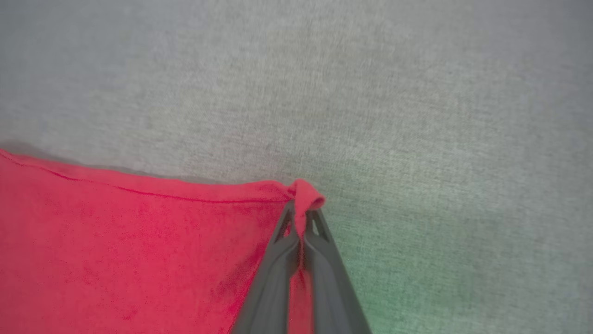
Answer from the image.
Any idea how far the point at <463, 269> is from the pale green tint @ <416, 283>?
roughly 25 millimeters
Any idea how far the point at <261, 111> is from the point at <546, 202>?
roughly 168 millimeters
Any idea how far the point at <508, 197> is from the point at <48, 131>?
roughly 279 millimeters
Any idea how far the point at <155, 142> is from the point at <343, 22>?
roughly 139 millimeters
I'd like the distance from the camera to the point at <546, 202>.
roughly 120 millimeters
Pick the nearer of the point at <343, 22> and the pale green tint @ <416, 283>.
the pale green tint @ <416, 283>
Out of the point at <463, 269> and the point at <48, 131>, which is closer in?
the point at <463, 269>
